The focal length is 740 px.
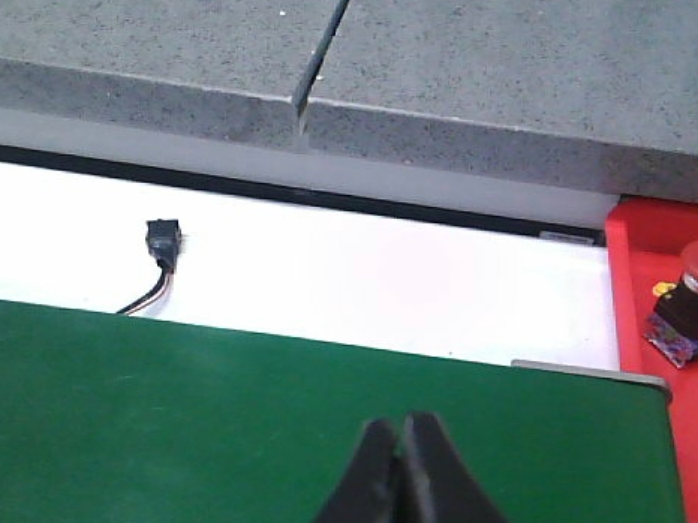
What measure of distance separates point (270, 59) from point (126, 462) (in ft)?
0.961

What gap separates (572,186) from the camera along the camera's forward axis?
1.584 feet

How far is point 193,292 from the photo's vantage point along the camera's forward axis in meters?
0.482

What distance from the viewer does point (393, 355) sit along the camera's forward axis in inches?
14.11

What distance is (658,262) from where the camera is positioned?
1.660 feet

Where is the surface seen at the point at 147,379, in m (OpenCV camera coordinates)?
(-0.093, 0.055, 0.349)

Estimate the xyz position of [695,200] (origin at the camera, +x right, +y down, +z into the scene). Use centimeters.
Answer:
(22.5, -4.0, 46.8)

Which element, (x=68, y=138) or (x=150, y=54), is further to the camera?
(x=68, y=138)

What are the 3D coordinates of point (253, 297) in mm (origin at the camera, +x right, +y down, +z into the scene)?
(-61, 23, 481)

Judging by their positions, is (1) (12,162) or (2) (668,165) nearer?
(2) (668,165)

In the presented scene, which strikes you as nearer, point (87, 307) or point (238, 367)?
point (238, 367)

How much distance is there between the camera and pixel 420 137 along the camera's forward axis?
47.7 centimetres

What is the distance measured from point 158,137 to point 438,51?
0.207 metres

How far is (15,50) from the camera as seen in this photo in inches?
19.99

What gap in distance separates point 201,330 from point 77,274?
165 mm

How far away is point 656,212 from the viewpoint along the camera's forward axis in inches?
19.12

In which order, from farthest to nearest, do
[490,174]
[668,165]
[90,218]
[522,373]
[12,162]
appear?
1. [12,162]
2. [90,218]
3. [490,174]
4. [668,165]
5. [522,373]

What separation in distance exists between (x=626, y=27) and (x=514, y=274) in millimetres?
216

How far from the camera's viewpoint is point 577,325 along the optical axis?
468 mm

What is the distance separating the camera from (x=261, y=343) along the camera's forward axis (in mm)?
363

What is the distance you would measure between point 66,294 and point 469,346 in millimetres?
256

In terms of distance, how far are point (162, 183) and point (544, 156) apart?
0.281 meters

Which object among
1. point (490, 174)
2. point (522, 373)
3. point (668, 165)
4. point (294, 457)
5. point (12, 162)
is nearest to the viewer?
point (294, 457)
